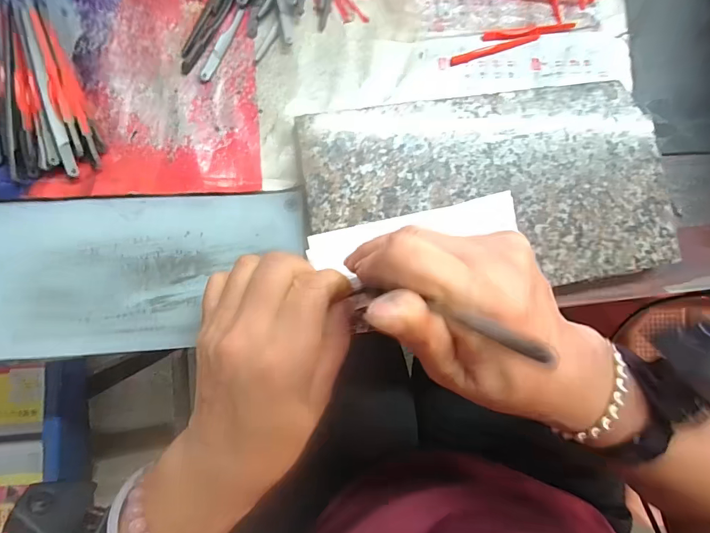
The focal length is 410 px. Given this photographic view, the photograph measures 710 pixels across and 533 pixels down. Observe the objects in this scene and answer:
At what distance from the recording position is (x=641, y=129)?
0.902 ft

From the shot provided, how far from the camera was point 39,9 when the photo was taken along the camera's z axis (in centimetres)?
25.7

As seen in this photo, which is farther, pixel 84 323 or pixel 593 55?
pixel 593 55

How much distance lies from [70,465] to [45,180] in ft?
0.886

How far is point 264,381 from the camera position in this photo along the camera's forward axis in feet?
0.585

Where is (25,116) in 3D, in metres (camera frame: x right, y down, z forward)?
(-0.196, -0.090, 0.248)

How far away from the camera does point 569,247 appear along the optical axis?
26.4cm

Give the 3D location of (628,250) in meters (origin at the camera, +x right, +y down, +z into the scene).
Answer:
(0.183, -0.010, 0.268)

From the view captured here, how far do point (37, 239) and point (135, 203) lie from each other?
0.059 meters

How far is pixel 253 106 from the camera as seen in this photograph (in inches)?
10.73

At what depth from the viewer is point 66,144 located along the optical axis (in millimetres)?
249

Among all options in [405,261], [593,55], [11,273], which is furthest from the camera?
[593,55]

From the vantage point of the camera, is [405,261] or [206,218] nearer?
[405,261]

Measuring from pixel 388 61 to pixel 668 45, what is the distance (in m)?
0.226

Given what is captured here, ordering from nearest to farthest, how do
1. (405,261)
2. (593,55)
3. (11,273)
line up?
(405,261)
(11,273)
(593,55)

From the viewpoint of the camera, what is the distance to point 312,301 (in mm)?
197

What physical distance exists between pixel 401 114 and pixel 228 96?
0.377 feet

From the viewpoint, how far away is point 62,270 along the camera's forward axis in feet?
0.806

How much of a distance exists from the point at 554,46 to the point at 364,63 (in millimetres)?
144

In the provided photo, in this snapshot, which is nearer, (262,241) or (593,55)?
(262,241)

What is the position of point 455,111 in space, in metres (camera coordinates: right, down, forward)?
(0.066, -0.101, 0.262)

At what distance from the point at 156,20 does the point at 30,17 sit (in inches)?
2.83

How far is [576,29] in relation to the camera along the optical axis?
0.982 feet
